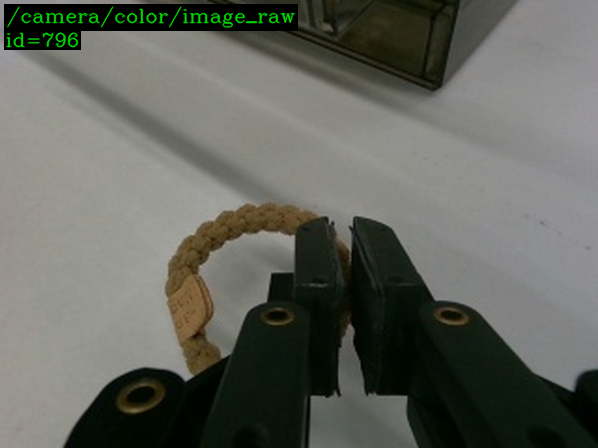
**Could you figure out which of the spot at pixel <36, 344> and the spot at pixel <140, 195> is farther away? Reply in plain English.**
Of the pair the spot at pixel <36, 344> and the spot at pixel <140, 195>, the one farther out is the spot at pixel <140, 195>.

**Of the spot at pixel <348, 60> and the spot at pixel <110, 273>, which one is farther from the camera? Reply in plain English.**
Comparing the spot at pixel <348, 60> and the spot at pixel <110, 273>, the more distant object is the spot at pixel <348, 60>.

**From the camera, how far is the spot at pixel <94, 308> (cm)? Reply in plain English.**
The spot at pixel <94, 308> lies at roughly 14.0 cm from the camera.

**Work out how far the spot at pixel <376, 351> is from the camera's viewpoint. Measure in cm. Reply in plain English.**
The range from the camera to the spot at pixel <376, 351> is 7.6 cm.

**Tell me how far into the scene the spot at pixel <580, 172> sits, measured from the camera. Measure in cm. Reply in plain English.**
From where the picture was taken, the spot at pixel <580, 172> is about 14.4 cm away.

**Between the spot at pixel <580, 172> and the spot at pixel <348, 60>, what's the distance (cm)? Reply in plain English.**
The direct distance between the spot at pixel <580, 172> and the spot at pixel <348, 60> works out to 10.8 cm.

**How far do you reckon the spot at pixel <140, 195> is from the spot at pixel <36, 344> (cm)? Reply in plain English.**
The direct distance between the spot at pixel <140, 195> and the spot at pixel <36, 344> works out to 6.4 cm.

